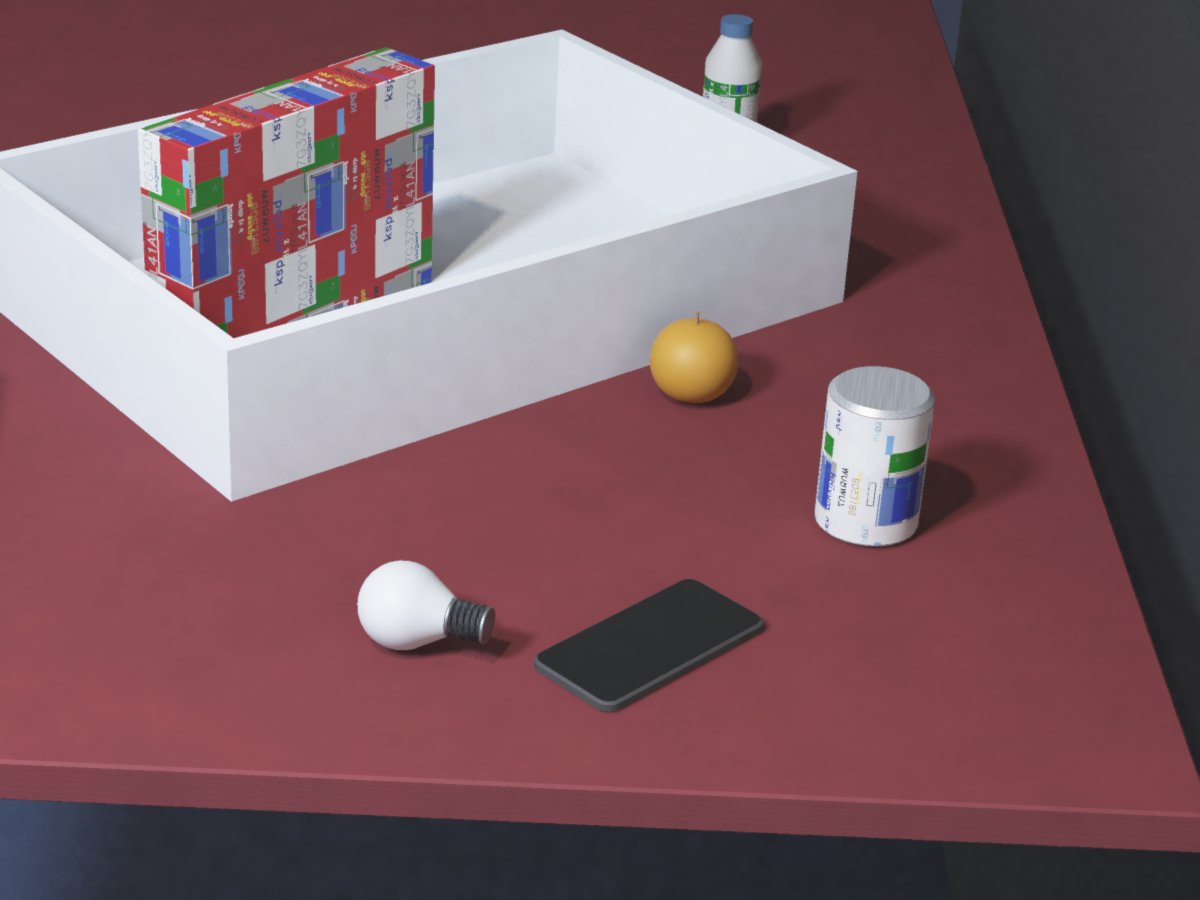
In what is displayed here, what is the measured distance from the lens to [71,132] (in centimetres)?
227.1

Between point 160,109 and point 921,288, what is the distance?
0.784 m

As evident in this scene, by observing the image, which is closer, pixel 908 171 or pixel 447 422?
pixel 447 422

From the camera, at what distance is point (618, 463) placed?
176.7 cm

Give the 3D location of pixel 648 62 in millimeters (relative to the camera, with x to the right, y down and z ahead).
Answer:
(51, -410, 2517)

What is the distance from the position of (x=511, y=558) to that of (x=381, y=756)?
24.2 cm

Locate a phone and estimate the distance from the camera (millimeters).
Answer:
(647, 644), 1545 millimeters

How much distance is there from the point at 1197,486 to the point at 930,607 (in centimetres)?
30.5

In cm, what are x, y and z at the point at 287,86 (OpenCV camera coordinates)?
(-24.4, -28.4, 186.1)

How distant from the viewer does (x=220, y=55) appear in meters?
2.472

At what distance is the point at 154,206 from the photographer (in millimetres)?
1791

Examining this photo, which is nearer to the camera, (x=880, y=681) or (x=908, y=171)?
(x=880, y=681)

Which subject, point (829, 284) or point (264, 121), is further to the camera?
point (829, 284)

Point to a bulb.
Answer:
(418,609)

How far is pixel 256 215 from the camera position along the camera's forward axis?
1.821m

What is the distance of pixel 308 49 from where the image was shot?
8.203ft

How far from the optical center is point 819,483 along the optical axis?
5.540 feet

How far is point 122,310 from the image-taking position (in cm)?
174.8

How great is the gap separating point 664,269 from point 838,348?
174 mm
